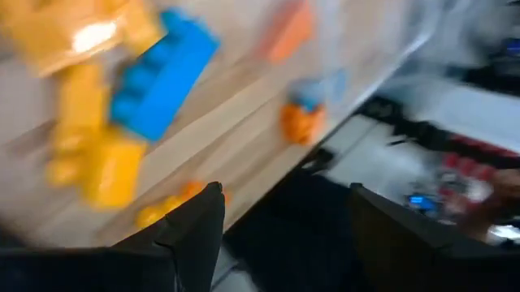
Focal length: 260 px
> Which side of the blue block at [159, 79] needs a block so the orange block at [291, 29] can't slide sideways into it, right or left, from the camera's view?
right
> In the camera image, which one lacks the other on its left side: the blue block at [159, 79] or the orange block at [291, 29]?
the blue block
